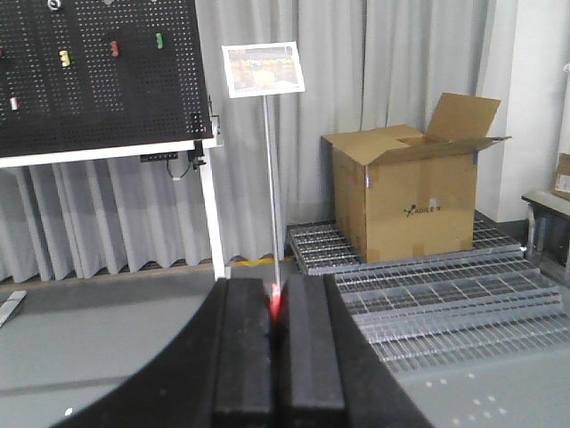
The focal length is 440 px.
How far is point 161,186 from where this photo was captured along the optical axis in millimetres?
2227

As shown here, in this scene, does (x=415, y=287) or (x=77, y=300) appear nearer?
(x=415, y=287)

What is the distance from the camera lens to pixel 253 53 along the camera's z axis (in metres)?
1.668

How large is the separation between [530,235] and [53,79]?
2.075 meters

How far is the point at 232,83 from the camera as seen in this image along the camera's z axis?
5.338 feet

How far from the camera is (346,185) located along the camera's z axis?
2.034m

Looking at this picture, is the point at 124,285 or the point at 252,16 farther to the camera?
the point at 124,285

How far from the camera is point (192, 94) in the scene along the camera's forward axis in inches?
57.75

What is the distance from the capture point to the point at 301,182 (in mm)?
2434

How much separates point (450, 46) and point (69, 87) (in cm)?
175.2

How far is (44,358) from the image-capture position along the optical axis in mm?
1771

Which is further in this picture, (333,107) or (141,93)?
(333,107)

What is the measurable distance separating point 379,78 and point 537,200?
0.960 meters

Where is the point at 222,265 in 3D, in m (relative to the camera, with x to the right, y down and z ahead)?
(-0.230, 0.305, 1.897)

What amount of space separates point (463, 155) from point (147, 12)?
4.313ft

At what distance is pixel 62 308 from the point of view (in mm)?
2110

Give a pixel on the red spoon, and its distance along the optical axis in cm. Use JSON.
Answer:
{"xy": [277, 308], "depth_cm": 9.8}

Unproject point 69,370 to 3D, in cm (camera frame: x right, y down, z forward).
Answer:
(-78.5, 67.1, 169.0)
